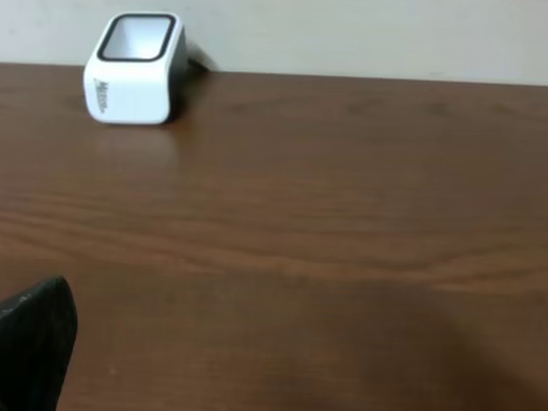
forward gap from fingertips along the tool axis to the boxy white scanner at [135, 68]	38.6 cm
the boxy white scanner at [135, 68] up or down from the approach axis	Down
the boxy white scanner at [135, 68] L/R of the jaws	Left
